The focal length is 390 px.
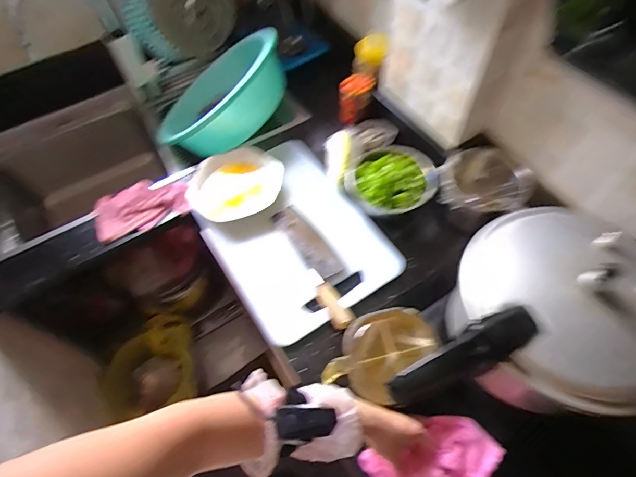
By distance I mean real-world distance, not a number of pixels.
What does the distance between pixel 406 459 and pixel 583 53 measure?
2.581 ft

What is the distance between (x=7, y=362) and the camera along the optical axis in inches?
31.38

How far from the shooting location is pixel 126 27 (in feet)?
3.114

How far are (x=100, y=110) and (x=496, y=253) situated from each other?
1072mm

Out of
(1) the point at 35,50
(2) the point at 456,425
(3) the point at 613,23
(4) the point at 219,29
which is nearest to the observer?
(2) the point at 456,425

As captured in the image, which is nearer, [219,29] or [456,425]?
[456,425]

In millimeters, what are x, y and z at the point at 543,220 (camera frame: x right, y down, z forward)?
(305, -25, 526)

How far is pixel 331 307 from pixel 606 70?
673 millimetres

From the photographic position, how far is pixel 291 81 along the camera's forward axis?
112.5cm

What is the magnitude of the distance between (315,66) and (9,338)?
101.2 centimetres

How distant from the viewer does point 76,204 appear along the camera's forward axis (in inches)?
47.12

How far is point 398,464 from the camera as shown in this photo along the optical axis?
586mm

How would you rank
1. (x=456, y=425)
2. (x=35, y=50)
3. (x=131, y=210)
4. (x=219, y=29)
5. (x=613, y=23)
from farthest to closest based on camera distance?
(x=219, y=29) > (x=35, y=50) > (x=131, y=210) > (x=613, y=23) > (x=456, y=425)

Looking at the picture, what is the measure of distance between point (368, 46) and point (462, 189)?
1.315 ft

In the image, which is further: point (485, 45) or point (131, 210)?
point (131, 210)

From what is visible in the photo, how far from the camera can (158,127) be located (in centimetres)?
115.3

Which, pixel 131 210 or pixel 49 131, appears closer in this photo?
pixel 131 210

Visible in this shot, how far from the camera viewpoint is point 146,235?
863mm

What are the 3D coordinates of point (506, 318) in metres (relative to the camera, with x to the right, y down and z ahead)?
(0.219, 0.093, 0.452)

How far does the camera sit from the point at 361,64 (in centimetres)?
92.5

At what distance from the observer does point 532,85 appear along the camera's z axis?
0.683 m

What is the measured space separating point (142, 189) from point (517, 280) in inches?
30.70

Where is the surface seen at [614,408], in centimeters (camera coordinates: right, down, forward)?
(32.6, 18.7, 42.7)
